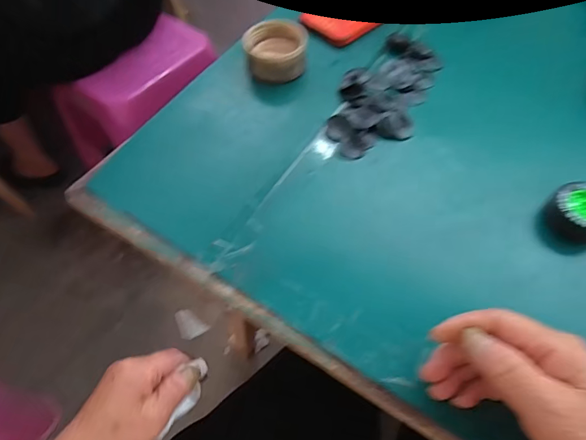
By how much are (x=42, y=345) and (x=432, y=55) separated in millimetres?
1117

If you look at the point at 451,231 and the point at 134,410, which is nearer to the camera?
the point at 134,410

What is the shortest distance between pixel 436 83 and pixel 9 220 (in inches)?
47.93

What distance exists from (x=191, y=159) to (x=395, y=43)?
28.5cm

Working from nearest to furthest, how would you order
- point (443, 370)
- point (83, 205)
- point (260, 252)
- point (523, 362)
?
point (523, 362) → point (443, 370) → point (260, 252) → point (83, 205)

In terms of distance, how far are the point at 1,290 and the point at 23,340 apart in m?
0.16

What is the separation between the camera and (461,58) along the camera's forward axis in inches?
18.22

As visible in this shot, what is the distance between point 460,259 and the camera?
32.4 centimetres

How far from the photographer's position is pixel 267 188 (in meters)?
0.36

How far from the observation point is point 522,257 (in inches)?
12.64

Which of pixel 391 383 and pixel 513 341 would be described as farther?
pixel 391 383

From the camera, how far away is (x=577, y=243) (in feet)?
1.09

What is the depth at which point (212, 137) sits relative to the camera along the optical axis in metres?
0.39

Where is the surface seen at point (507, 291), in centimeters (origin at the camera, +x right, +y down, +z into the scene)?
(16.6, 5.5, 30.7)

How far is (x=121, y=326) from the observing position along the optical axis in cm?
104.5

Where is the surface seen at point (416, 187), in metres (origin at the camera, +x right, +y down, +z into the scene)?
(0.113, -0.030, 0.364)

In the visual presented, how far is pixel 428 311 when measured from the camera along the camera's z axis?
0.30m

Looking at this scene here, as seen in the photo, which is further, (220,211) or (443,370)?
(220,211)

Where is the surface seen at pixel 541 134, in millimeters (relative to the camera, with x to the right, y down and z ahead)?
(252, -87, 403)

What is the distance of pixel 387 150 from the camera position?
0.39 metres

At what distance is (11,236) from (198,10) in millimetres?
978

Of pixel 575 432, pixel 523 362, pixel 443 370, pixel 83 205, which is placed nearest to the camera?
pixel 575 432

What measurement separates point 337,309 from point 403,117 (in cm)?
21.1
